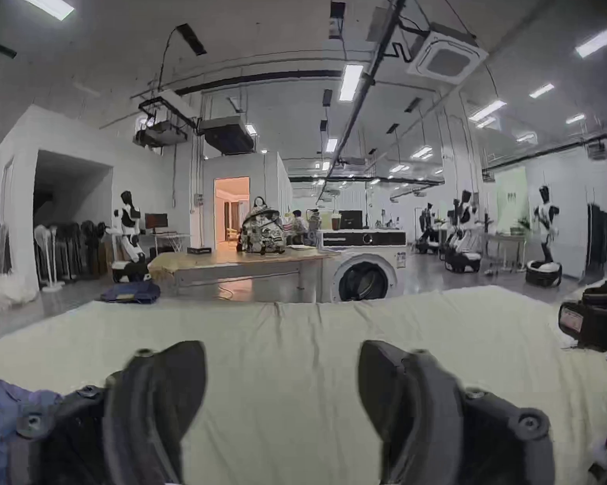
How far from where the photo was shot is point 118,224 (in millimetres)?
2720

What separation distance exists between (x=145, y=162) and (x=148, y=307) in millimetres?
5734

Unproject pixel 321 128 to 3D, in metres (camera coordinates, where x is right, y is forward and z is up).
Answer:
(0.812, 8.175, 4.580)

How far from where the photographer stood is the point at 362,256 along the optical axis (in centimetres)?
142.3

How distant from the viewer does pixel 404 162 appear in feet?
25.056

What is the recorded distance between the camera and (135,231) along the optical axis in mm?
3057

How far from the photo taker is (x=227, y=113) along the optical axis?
259.94 inches

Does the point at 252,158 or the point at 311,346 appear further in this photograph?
the point at 252,158

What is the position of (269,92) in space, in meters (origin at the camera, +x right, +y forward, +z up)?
(-0.942, 5.905, 4.721)

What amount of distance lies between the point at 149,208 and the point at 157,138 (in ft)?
6.349

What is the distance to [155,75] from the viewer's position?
3777mm

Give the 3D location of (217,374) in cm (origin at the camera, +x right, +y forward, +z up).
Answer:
(-17.9, 40.2, -29.0)

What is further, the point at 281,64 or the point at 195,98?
the point at 195,98

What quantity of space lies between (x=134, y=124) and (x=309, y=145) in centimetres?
628.5

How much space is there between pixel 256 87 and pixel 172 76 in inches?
98.40

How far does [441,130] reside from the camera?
5730 mm

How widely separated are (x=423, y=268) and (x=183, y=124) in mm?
7169

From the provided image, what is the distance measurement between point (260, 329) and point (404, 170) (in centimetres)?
866.0

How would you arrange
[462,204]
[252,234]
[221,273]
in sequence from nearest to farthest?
[221,273]
[252,234]
[462,204]

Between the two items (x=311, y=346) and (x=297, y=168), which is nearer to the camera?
(x=311, y=346)

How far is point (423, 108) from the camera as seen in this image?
21.308 feet

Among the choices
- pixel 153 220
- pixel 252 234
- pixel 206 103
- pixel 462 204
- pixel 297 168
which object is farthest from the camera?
pixel 297 168

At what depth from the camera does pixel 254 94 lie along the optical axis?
19.409 ft
